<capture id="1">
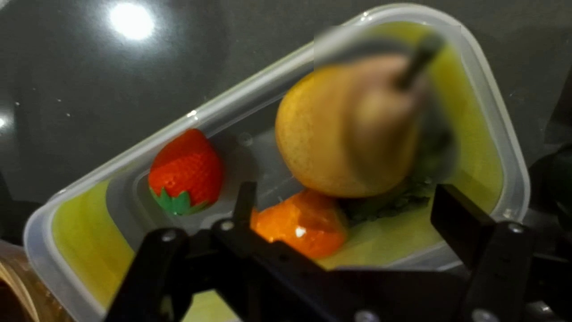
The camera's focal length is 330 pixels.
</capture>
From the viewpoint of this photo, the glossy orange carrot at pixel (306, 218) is 17 cm away.
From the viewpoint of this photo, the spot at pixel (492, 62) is 18 cm away.
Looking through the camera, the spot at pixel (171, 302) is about 9 cm away.
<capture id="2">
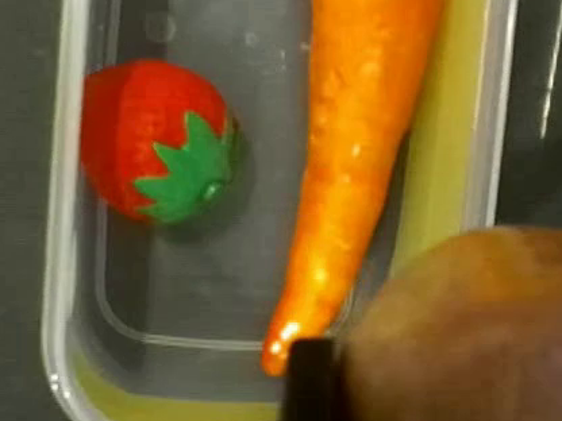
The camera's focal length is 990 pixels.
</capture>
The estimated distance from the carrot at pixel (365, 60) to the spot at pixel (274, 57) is 4 cm.
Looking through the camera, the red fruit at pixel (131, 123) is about 26 cm away.
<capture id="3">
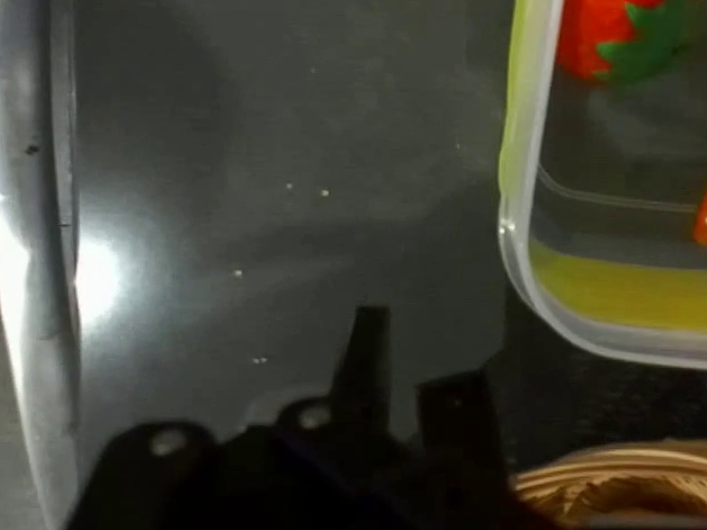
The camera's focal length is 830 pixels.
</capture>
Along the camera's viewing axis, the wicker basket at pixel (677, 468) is 20 cm out.
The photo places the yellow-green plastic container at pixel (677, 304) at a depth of 21 cm.
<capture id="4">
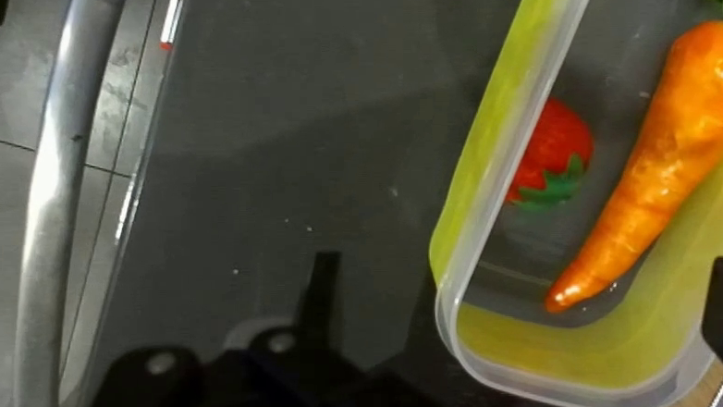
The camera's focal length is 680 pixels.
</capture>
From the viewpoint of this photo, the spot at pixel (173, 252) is 29 cm away.
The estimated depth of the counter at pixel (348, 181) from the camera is 29 cm.
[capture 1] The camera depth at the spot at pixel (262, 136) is 21 cm.
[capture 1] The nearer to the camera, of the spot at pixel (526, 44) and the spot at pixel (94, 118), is the spot at pixel (526, 44).
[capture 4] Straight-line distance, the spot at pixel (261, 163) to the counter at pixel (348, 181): 4 cm.
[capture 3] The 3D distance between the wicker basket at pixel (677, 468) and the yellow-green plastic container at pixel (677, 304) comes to 4 cm.
